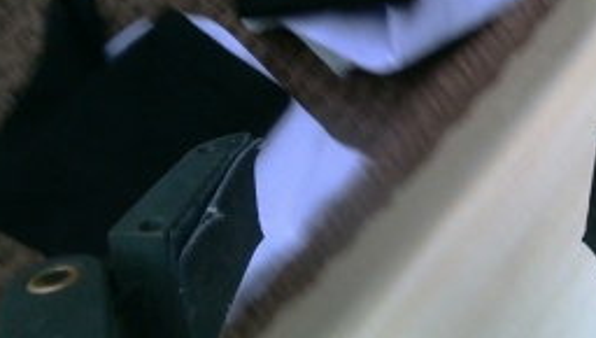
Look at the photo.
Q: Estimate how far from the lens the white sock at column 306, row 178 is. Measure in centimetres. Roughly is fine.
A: 23 cm
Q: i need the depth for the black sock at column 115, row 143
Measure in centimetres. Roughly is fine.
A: 22 cm
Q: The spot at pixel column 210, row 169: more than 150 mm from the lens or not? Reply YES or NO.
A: NO
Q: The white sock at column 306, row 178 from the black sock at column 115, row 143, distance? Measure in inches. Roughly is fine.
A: 3 in
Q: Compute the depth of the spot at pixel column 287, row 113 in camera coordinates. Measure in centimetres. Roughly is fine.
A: 24 cm
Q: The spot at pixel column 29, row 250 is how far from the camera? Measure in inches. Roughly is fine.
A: 10 in
